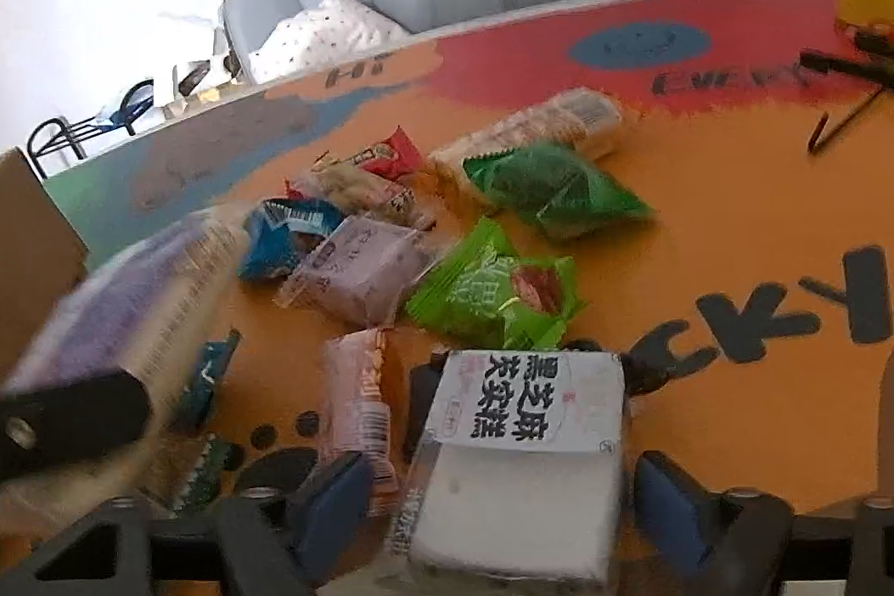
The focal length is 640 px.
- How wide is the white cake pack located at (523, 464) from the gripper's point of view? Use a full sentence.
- For the white cake pack located at (523, 464), the width is 53 mm.
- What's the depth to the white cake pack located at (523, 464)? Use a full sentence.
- The z-distance from the camera to the white cake pack located at (523, 464) is 152 mm.
